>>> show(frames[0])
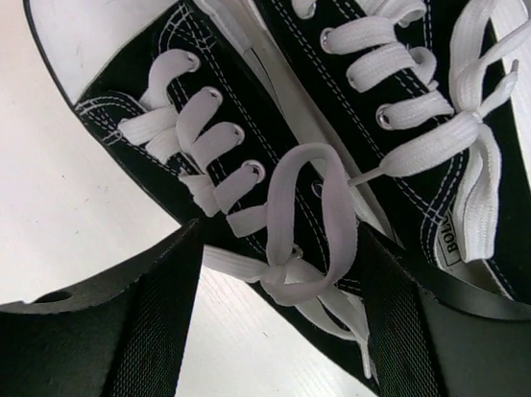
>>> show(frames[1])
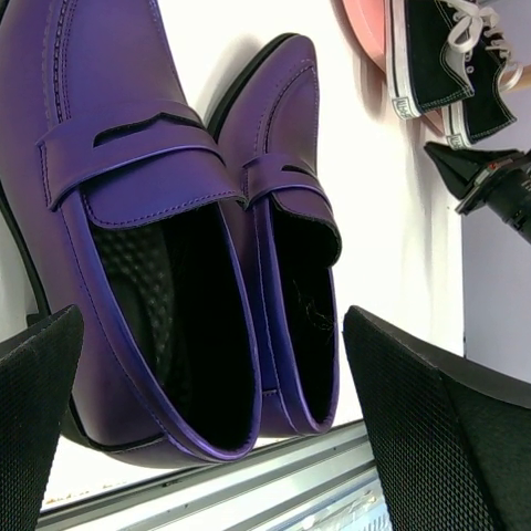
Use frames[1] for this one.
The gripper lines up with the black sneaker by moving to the right.
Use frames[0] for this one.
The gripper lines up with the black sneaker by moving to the left.
